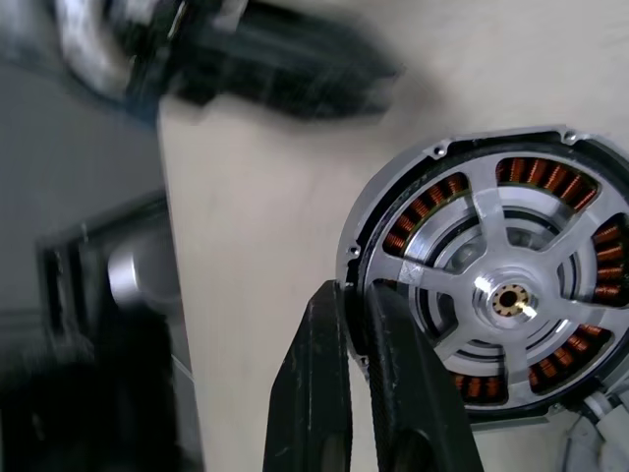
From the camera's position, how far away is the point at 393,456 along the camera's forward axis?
60mm

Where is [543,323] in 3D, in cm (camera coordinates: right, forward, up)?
(5.4, 9.0, -2.0)

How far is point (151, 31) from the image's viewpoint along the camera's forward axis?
11.7 cm

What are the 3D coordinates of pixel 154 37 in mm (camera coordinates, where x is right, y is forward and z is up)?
(-47, 117, 61)

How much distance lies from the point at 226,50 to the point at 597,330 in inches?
4.96

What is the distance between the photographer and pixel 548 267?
8.8 centimetres

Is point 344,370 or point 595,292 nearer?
point 344,370

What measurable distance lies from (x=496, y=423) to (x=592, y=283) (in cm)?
4.3

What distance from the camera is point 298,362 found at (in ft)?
0.23

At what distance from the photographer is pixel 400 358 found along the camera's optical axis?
6.9cm

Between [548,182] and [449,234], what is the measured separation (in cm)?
2.6

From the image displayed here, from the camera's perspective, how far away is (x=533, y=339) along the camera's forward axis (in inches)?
3.67

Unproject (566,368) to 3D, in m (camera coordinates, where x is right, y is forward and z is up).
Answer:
(0.064, 0.095, -0.033)

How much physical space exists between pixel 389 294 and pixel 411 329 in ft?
0.03

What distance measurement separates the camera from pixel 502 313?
9.0 centimetres

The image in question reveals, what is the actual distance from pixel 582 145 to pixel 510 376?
0.06 m

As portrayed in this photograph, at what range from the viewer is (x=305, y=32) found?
0.374 feet

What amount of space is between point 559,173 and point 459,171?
2.4cm

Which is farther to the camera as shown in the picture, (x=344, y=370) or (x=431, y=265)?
(x=431, y=265)

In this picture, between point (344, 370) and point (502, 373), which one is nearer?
point (344, 370)

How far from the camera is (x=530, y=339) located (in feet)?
0.30
